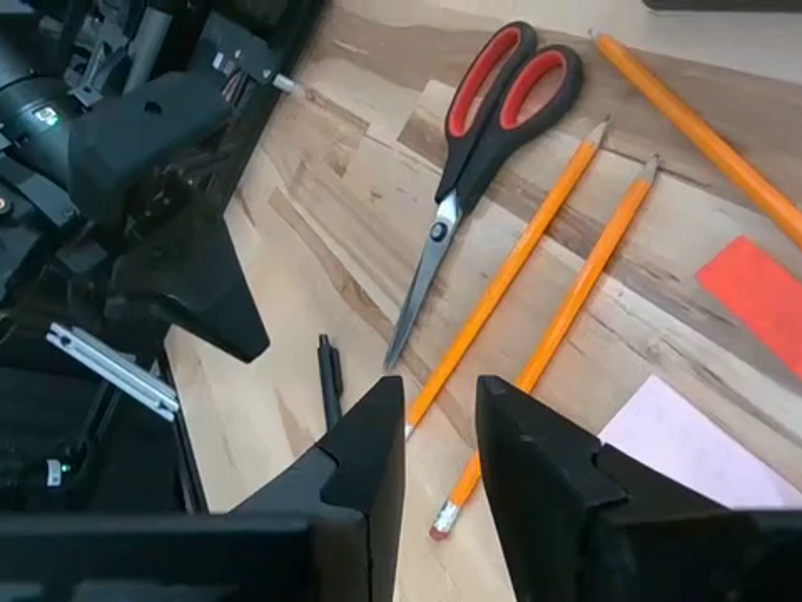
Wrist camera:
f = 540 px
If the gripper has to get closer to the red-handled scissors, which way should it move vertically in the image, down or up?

Up.

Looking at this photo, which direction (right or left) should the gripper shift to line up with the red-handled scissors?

Right.

